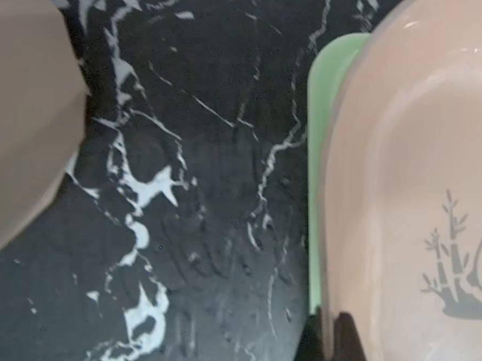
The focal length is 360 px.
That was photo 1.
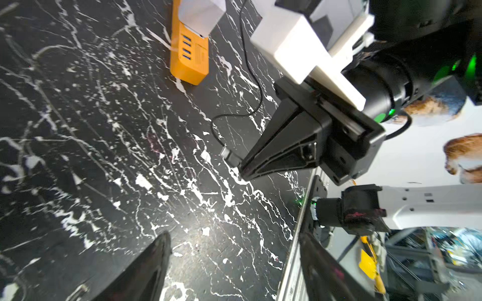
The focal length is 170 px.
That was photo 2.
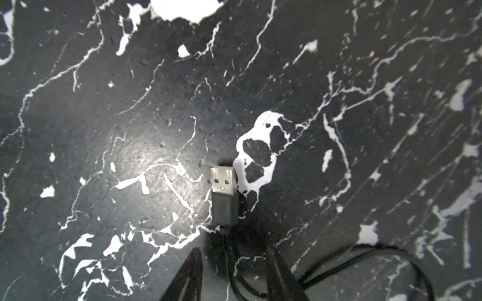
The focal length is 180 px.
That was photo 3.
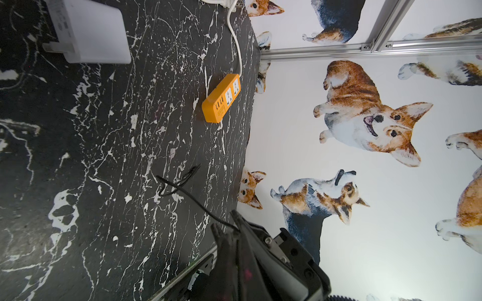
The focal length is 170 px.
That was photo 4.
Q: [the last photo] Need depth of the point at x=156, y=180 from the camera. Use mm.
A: 287
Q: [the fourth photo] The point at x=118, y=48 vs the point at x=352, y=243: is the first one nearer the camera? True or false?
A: true
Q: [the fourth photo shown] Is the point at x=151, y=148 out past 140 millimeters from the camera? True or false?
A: true
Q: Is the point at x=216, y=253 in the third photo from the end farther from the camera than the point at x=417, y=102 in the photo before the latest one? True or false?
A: true
